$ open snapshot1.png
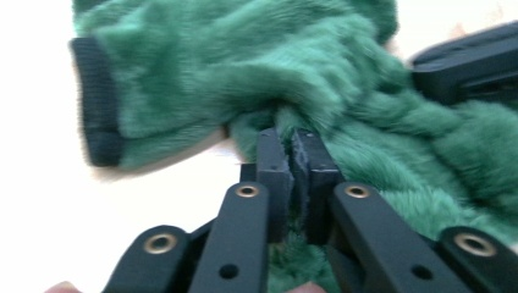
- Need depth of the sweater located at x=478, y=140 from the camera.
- 102 mm.
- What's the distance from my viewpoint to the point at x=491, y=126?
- 101 mm.
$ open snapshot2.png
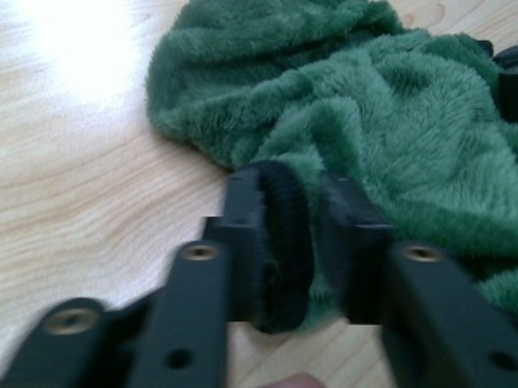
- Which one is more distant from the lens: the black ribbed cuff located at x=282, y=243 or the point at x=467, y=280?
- The black ribbed cuff located at x=282, y=243.
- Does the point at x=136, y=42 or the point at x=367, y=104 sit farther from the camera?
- The point at x=136, y=42.
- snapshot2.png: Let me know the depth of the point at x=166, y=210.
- 128 mm.
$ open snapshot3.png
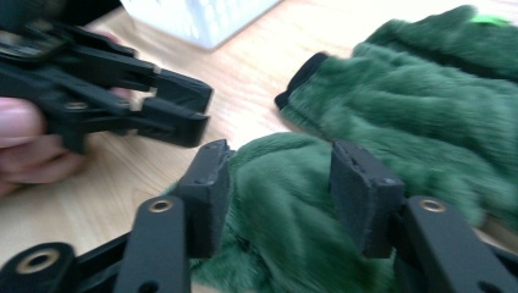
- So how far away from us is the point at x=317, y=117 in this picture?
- 176 mm.
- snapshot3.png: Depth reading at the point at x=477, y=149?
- 126 mm.
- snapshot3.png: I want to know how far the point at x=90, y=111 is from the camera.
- 132 mm.
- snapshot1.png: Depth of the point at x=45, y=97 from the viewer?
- 128 mm.
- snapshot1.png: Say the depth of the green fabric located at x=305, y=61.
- 108 mm.
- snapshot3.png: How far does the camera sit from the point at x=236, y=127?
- 209 mm.
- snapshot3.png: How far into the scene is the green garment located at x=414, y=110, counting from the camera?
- 143 mm.
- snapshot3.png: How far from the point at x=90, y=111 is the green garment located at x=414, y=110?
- 169 mm.
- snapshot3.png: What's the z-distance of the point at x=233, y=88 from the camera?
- 240 mm.
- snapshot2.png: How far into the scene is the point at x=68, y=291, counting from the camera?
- 109 mm.
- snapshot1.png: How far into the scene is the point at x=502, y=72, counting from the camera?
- 102 mm.
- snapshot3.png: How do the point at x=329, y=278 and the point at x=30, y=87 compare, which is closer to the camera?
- The point at x=329, y=278.
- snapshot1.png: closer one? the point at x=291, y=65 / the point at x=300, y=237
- The point at x=300, y=237.
